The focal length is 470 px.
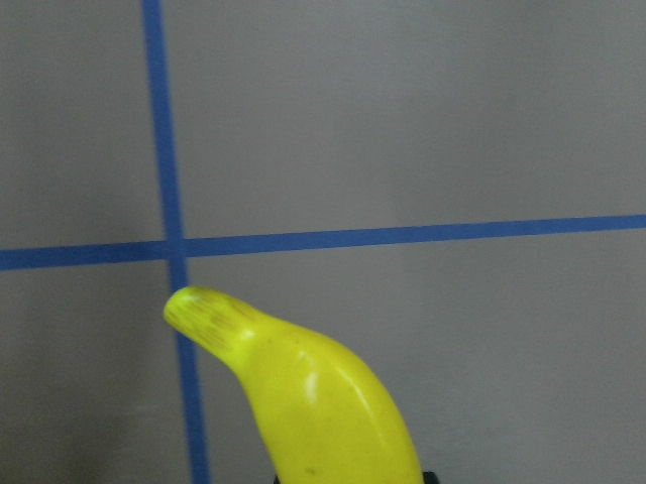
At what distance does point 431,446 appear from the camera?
291 mm

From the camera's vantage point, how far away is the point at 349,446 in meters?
0.121

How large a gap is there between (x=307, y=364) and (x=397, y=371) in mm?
170

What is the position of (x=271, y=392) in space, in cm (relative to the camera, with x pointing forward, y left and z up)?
(13.0, 1.4, -4.1)

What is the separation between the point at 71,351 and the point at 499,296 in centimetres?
25.4

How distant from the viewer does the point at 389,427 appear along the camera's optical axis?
126 millimetres

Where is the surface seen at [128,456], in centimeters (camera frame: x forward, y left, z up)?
(24.3, 10.1, -11.0)

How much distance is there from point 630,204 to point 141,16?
0.345m

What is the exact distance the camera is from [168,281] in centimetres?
25.0

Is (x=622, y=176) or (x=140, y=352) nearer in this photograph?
(x=140, y=352)

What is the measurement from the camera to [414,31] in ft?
0.964

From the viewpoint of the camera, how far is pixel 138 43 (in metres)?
0.248

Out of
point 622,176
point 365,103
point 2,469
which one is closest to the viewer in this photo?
point 2,469

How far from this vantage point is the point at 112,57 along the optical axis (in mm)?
245

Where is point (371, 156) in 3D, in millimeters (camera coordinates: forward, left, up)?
(284, -30, 53)

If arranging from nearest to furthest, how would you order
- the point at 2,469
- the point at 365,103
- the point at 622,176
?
1. the point at 2,469
2. the point at 365,103
3. the point at 622,176

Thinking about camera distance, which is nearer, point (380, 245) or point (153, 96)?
point (153, 96)

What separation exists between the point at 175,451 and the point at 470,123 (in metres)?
0.263

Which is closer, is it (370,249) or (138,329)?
(138,329)

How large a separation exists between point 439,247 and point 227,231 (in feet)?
0.433

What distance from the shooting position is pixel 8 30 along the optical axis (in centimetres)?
23.1

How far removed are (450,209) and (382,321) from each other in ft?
0.276

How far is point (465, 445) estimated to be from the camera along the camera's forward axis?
0.297 metres
